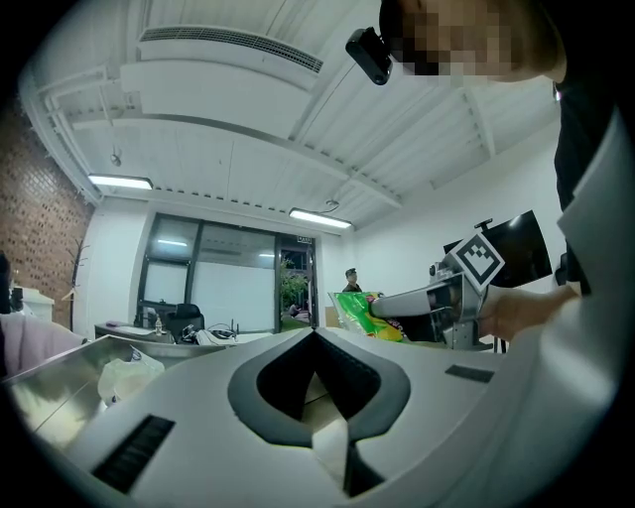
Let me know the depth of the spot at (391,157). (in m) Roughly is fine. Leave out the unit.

1.83

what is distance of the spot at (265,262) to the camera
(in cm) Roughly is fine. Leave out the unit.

306

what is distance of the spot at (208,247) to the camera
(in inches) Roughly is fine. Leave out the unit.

99

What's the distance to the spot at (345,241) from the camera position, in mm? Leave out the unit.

3958

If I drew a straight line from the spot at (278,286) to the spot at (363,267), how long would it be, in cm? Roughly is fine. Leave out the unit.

202

